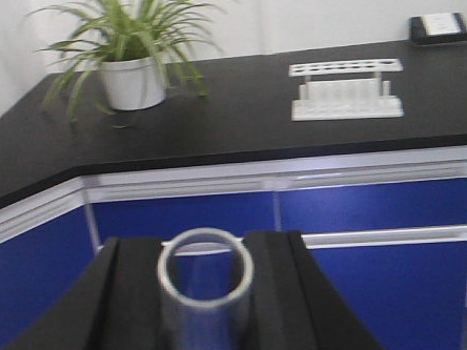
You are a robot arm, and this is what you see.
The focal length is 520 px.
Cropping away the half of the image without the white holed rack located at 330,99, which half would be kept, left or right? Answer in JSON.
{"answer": "right"}
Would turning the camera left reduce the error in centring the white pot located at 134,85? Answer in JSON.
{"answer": "yes"}
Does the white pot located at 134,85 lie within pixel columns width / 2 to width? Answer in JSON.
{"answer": "no"}
